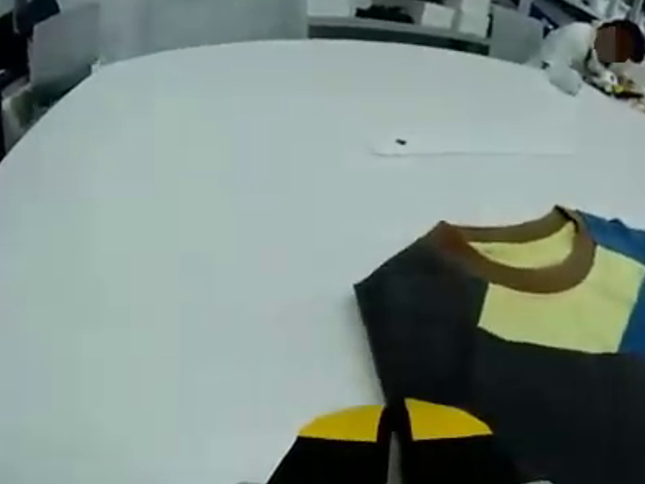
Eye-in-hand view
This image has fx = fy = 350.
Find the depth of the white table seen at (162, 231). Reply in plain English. That's 0.211 metres.
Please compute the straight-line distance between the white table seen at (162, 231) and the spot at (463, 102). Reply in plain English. Somewhere around 0.415 metres.
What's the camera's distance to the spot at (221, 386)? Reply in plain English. Looks like 0.138 metres.
